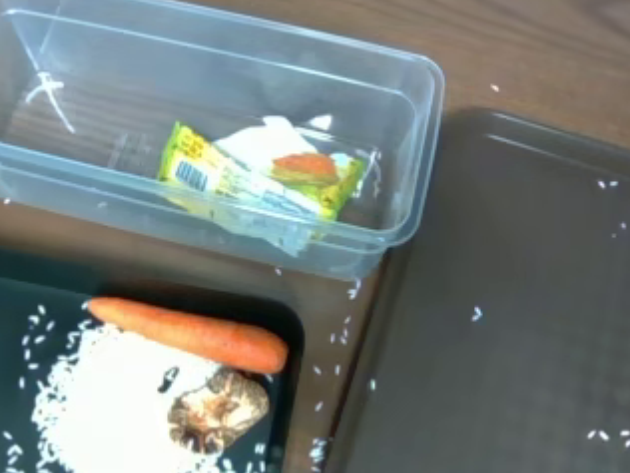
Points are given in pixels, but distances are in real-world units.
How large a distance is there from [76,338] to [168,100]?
19.7cm

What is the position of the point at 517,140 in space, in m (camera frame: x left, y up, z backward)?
(-0.152, 0.072, -0.515)

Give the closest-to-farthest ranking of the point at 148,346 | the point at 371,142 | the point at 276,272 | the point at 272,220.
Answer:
the point at 272,220 → the point at 148,346 → the point at 276,272 → the point at 371,142

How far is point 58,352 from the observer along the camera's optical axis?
0.413 meters

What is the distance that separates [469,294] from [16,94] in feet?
1.205

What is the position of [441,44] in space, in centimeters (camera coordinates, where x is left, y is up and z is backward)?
(-10.1, 15.5, -55.2)

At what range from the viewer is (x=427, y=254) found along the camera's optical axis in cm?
47.0

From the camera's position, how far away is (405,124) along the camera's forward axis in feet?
1.461

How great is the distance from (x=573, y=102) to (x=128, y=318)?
1.257 feet

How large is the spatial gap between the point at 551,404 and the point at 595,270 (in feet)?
0.344

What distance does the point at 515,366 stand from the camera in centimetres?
44.3

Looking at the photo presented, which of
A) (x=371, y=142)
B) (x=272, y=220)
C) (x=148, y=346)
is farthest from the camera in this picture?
(x=371, y=142)

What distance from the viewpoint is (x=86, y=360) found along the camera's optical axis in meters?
0.412

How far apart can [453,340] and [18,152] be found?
30.2 cm

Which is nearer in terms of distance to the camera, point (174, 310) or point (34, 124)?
point (174, 310)

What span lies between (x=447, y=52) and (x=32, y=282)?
37.0 cm

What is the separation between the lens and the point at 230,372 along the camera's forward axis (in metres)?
0.404

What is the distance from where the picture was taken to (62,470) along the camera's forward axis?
15.14 inches

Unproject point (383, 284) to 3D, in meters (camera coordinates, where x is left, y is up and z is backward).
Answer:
(-0.047, -0.034, -0.457)

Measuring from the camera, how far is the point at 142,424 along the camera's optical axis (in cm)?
39.8

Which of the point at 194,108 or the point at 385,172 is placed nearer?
the point at 385,172

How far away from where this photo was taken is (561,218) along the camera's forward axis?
1.614ft

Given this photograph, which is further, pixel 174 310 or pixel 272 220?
pixel 174 310
